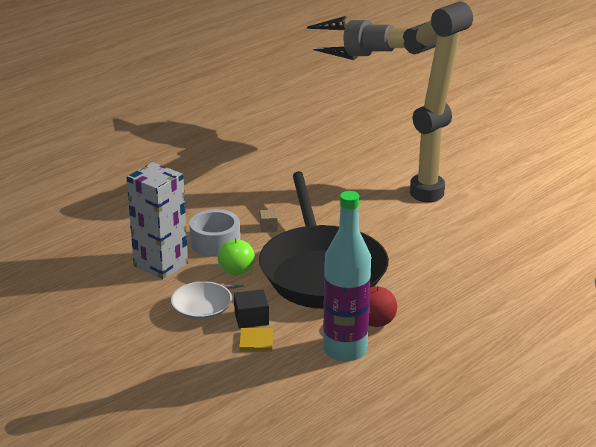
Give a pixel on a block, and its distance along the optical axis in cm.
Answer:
[251, 308], 207.5 cm

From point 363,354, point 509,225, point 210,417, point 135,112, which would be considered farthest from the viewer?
point 135,112

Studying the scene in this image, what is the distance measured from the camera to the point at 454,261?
227.7 centimetres

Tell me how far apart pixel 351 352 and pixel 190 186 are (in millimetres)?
676

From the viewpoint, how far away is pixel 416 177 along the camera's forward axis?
8.163 feet

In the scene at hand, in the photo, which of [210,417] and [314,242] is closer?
[210,417]

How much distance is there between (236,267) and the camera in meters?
2.20

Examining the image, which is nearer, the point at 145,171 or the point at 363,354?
the point at 363,354

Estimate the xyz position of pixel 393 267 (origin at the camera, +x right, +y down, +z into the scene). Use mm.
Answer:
(181, 84, 2259)

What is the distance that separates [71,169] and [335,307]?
2.863ft

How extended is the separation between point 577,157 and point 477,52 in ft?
1.98

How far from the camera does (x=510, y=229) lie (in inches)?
93.64

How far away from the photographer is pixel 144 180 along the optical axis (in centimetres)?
214.4

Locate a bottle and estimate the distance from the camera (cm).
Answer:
(346, 287), 193.4 cm

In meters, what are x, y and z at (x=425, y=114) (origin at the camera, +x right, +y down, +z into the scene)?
(0.253, -0.217, 2.374)

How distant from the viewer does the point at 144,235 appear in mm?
2197

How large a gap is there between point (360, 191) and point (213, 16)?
1060mm

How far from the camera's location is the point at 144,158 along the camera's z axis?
8.631 feet

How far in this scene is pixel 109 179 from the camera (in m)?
2.55
